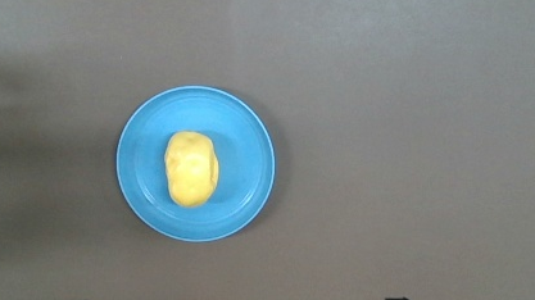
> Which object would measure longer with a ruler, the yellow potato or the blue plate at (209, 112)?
The blue plate.
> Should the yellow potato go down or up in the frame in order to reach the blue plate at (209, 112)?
Up.
